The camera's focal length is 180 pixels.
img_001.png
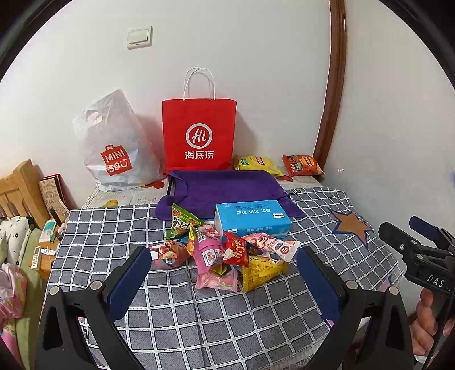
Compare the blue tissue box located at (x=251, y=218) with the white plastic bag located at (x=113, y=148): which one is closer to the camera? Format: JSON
{"result": "blue tissue box"}
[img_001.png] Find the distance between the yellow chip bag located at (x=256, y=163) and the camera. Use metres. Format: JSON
{"result_m": 0.647}
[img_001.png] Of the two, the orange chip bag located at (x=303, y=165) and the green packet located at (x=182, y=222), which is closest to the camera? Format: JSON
{"result": "green packet"}
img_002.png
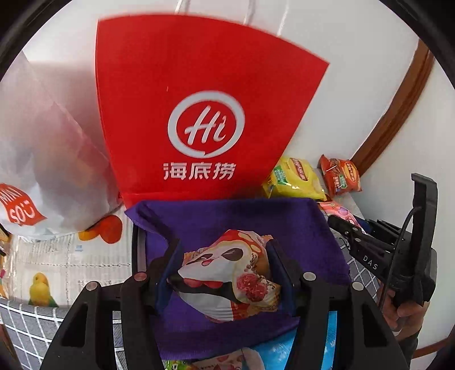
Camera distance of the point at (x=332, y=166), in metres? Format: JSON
{"result_m": 0.425}
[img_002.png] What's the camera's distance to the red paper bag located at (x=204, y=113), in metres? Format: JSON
{"result_m": 0.162}
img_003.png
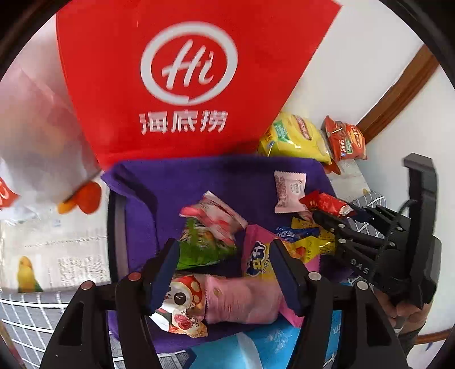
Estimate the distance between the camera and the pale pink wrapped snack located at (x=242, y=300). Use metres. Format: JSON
{"result_m": 0.136}
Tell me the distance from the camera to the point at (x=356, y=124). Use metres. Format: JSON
{"result_m": 0.424}
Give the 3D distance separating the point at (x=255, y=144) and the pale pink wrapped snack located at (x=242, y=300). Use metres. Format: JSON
{"result_m": 0.195}
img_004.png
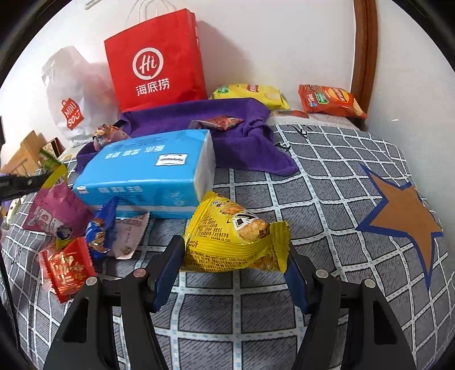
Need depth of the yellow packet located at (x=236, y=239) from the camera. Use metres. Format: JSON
{"result_m": 0.086}
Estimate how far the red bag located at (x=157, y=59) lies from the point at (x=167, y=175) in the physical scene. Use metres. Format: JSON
{"result_m": 0.348}
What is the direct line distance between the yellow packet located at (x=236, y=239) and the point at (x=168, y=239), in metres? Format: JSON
{"result_m": 0.092}
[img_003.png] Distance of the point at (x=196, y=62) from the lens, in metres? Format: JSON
{"result_m": 0.114}
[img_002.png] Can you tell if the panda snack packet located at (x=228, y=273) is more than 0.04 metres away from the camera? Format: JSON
{"result": true}
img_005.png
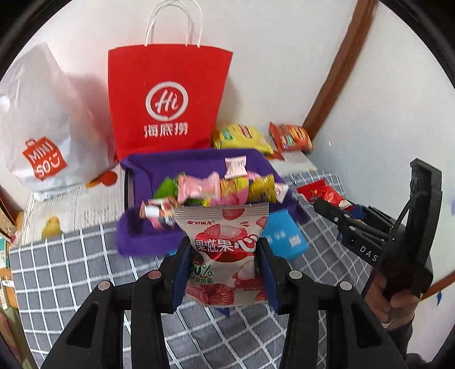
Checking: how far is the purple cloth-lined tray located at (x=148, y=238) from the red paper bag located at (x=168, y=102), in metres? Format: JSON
{"result_m": 0.250}
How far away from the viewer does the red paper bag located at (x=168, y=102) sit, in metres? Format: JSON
{"result_m": 0.290}
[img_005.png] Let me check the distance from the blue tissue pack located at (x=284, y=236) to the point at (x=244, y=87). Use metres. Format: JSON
{"result_m": 0.415}
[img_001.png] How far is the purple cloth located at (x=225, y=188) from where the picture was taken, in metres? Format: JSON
{"result_m": 0.556}
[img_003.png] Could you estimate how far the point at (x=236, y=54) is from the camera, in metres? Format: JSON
{"result_m": 0.112}
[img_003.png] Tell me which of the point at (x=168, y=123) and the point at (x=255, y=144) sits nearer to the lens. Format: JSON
{"result": "point at (x=168, y=123)"}
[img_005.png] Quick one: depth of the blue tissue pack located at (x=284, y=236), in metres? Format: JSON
{"result_m": 0.265}
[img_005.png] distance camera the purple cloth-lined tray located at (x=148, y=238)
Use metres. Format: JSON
{"result_m": 0.233}
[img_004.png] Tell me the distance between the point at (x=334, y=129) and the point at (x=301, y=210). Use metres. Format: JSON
{"result_m": 0.219}
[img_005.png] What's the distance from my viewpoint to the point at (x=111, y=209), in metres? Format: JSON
{"result_m": 0.285}
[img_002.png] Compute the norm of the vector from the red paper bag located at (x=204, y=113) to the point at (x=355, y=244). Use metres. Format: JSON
{"result_m": 0.204}
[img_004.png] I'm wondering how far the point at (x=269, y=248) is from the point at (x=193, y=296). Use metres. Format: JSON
{"result_m": 0.075}
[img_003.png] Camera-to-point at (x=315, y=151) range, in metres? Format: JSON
{"result_m": 0.303}
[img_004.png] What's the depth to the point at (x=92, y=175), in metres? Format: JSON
{"result_m": 0.143}
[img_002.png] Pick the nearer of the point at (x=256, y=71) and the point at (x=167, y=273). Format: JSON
{"result": "point at (x=167, y=273)"}
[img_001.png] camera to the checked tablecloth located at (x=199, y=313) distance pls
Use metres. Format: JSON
{"result_m": 0.235}
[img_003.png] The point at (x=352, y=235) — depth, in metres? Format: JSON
{"result_m": 0.131}
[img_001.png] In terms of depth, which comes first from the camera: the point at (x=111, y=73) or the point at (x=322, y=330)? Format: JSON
{"result": "point at (x=322, y=330)"}
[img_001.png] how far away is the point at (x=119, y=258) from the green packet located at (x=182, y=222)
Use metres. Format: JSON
{"result_m": 0.160}
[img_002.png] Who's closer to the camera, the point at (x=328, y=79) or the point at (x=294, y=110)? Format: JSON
{"result": "point at (x=294, y=110)"}
